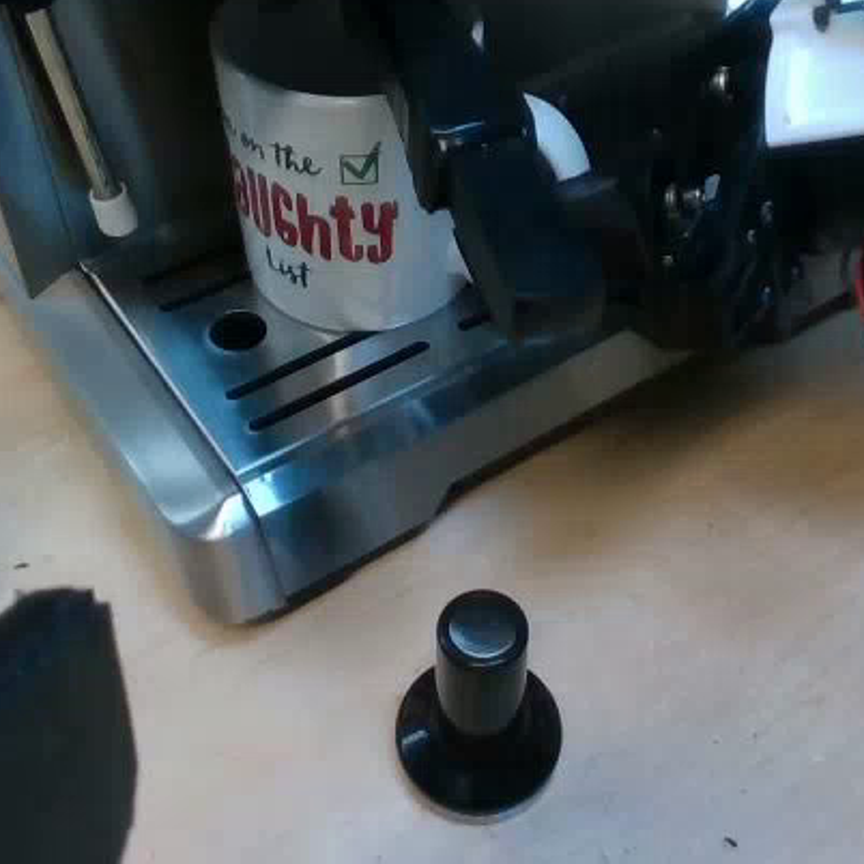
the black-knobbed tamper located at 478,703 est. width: 0.05 m
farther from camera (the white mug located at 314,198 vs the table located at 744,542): the table
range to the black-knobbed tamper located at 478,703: 0.35 m
